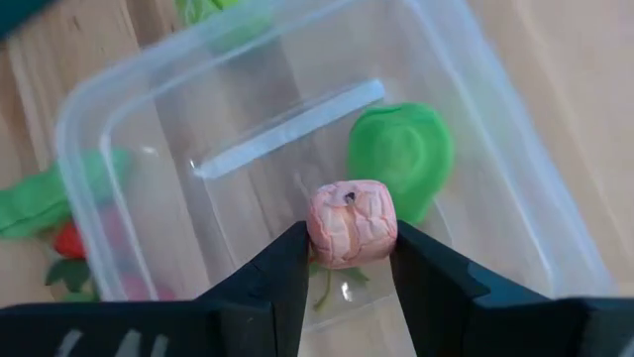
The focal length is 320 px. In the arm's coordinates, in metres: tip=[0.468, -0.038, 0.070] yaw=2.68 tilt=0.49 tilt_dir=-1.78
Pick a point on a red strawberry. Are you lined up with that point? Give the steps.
Red strawberry: pixel (66, 244)
Spot straight below the gripper: (353, 233)
Gap right in the picture ≈ -0.159 m
Gap up in the picture ≈ -0.010 m
Picture right, in the arm's axes = (cos(yaw), sin(yaw)) = (cos(2.68), sin(2.68)) = (-0.895, 0.445)
Picture up, in the arm's axes = (-sin(yaw), cos(yaw)) = (-0.445, -0.895)
Move = gap right × picture right + gap up × picture up = -0.159 × (-0.895, 0.445) + (-0.010) × (-0.445, -0.895) = (0.147, -0.062) m
Target = tip + move = (0.468, -0.038) + (0.147, -0.062) = (0.615, -0.100) m
Length of the move = √(0.147² + (-0.062)²) = 0.160 m
Lined up (within 0.02 m)? 0.160 ≥ 0.02, so no
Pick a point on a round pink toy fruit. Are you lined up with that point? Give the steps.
Round pink toy fruit: pixel (351, 209)
Spot straight below the gripper: (353, 233)
Gap right in the picture ≈ -0.001 m
Gap up in the picture ≈ 0.008 m
Picture right, in the arm's axes = (cos(yaw), sin(yaw)) = (cos(2.68), sin(2.68)) = (-0.895, 0.445)
Picture up, in the arm's axes = (-sin(yaw), cos(yaw)) = (-0.445, -0.895)
Move = gap right × picture right + gap up × picture up = -0.001 × (-0.895, 0.445) + 0.008 × (-0.445, -0.895) = (-0.003, -0.008) m
Target = tip + move = (0.468, -0.038) + (-0.003, -0.008) = (0.465, -0.046) m
Length of the move = √((-0.003)² + (-0.008)²) = 0.009 m
Lined up (within 0.02 m)? 0.009 < 0.02, so yes
